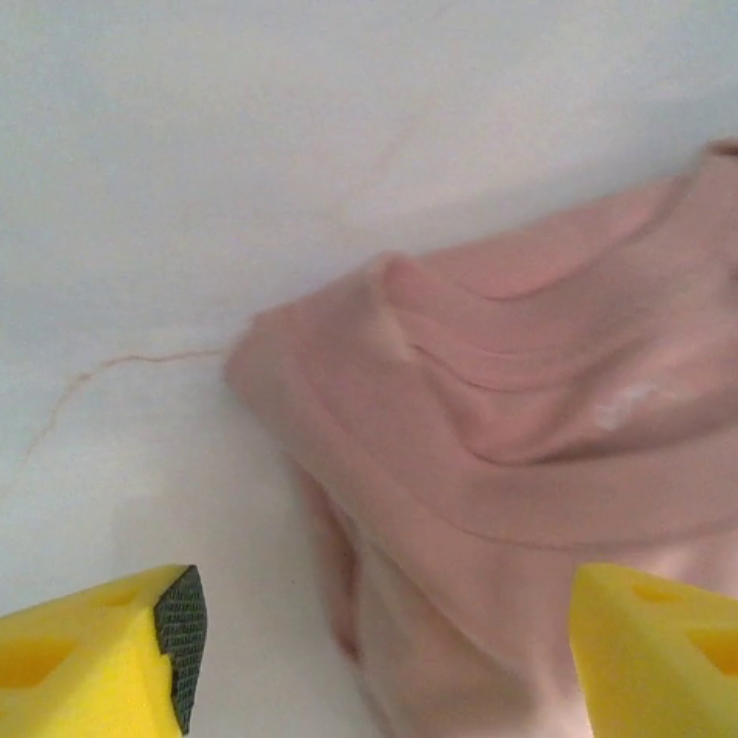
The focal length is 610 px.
In the photo, the pink t-shirt seen at x=624, y=379 is found to the right of the gripper.
Measured from the camera, the pink t-shirt seen at x=624, y=379 is 157mm away.
